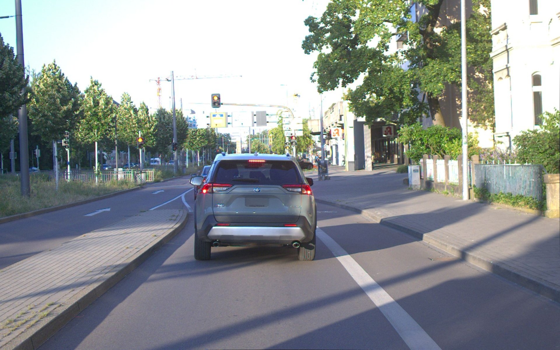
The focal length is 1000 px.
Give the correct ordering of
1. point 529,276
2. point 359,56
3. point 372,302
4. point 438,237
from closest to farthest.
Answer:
point 372,302, point 529,276, point 438,237, point 359,56

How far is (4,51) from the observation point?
1387 inches

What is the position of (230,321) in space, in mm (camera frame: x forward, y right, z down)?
(9727, -461, 1451)

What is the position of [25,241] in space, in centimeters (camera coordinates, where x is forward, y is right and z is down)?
(2035, -514, 142)

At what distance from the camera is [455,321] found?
9.77 metres

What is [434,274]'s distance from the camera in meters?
14.0

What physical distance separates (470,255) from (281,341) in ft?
26.1

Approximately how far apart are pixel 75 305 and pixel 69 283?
208 cm

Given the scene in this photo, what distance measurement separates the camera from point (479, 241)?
17.8 m

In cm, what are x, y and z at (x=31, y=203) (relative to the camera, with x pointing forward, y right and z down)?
(3497, -865, 110)

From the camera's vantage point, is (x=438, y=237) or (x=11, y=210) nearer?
(x=438, y=237)

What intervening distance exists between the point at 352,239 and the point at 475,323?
10.6 meters

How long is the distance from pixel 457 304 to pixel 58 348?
15.6 ft

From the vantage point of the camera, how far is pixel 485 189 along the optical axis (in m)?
29.0

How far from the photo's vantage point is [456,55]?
4502 cm

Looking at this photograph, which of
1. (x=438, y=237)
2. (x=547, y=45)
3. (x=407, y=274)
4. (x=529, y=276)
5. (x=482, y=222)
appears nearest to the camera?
(x=529, y=276)

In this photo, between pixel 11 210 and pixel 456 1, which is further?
pixel 456 1

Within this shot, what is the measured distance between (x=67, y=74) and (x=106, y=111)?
1062cm

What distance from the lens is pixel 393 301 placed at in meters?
11.2

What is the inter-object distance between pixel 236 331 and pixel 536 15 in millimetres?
27152

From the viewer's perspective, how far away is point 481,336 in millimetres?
8954

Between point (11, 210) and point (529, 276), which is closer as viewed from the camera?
point (529, 276)

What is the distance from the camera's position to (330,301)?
11287 mm
